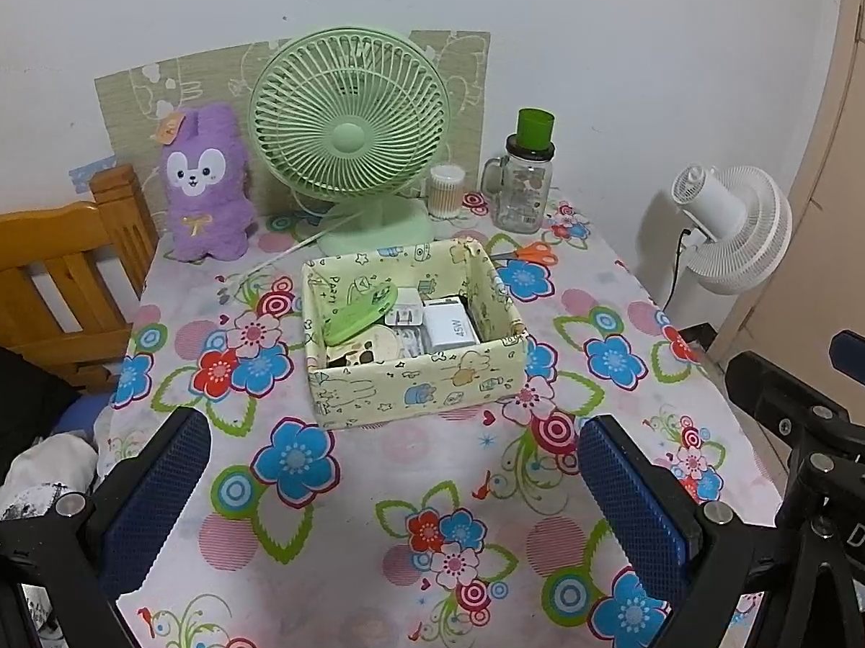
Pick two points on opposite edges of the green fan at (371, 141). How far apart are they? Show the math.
True size ≈ 21.1 cm
Opposite edges: (251, 141), (442, 141)
Size in the image = 442 - 251 = 191 px
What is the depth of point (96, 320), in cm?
71.6
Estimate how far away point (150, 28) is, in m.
0.467
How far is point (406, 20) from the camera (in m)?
0.548
